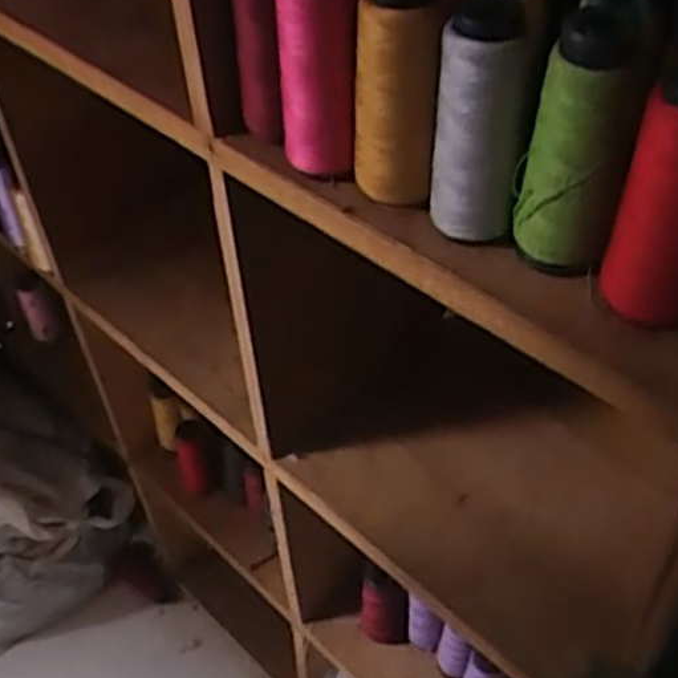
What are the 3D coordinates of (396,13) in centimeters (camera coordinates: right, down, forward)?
(2.5, -14.3, 37.7)

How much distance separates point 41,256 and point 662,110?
0.75m

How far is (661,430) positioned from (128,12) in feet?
1.70

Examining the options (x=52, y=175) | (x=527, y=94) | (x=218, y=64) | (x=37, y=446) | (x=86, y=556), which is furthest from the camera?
(x=86, y=556)

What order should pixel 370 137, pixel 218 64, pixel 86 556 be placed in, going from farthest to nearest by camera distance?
pixel 86 556 > pixel 218 64 > pixel 370 137

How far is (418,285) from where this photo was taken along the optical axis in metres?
0.44

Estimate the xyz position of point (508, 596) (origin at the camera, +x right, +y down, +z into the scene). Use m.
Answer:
(0.125, 0.189, 0.620)

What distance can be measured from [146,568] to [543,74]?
1172mm

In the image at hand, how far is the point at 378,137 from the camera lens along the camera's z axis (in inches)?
16.69

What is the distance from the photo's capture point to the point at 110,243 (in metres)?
0.90

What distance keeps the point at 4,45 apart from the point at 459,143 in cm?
48.8

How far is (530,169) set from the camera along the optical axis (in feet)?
1.25

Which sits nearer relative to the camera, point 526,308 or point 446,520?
point 526,308

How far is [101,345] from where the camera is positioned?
102.0 cm

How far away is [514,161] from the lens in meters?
0.39

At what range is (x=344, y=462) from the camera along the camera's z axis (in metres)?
0.74

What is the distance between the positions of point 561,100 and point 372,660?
2.385 ft

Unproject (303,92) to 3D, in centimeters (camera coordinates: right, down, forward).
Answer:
(-1.8, -12.4, 43.1)

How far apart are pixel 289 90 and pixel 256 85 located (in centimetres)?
4.6

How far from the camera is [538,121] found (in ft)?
1.21

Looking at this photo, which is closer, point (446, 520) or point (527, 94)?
point (527, 94)

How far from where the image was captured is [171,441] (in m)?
1.09

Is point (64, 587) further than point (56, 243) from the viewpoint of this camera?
Yes
